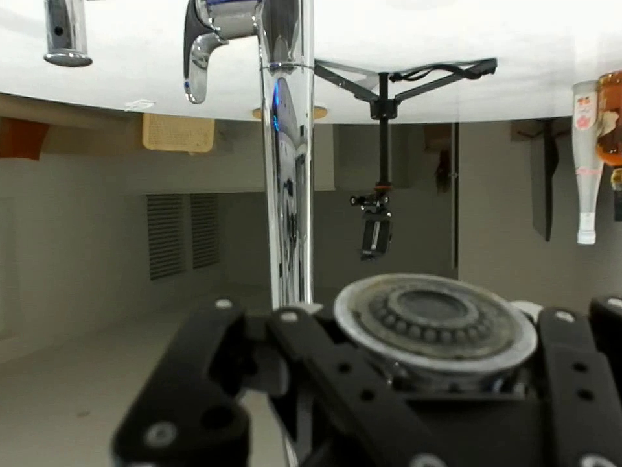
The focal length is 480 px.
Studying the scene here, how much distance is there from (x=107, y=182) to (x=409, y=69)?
18.538 ft

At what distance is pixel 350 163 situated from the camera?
546.4 cm

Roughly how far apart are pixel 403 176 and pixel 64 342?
4706mm

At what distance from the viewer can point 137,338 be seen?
17.694 feet

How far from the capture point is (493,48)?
0.720 metres

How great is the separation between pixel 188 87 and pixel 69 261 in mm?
5694

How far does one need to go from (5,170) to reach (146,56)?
4.824 meters

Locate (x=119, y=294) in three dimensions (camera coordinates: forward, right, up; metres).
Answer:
(6.088, -2.457, -0.778)

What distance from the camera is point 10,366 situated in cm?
463.5

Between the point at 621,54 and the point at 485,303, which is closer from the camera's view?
the point at 485,303

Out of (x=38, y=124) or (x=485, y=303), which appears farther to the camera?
(x=38, y=124)

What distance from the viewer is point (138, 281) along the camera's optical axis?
638.2 centimetres

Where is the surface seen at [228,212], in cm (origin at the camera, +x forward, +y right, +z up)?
(783.6, -136.2, 34.8)

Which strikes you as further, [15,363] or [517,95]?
[15,363]

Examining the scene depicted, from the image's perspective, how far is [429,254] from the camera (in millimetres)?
6675

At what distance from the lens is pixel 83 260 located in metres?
5.549

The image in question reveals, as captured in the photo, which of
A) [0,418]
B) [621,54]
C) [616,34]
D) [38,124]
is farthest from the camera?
[38,124]

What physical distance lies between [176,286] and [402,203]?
3497 millimetres

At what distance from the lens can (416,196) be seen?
21.628 feet

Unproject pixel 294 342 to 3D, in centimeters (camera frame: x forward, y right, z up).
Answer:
(11.0, -0.4, -2.5)

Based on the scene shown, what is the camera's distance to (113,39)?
613 millimetres

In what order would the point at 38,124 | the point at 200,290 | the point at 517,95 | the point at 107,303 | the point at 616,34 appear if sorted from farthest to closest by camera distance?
the point at 200,290 > the point at 107,303 > the point at 38,124 > the point at 517,95 > the point at 616,34

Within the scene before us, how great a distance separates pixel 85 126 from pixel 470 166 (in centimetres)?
373.9
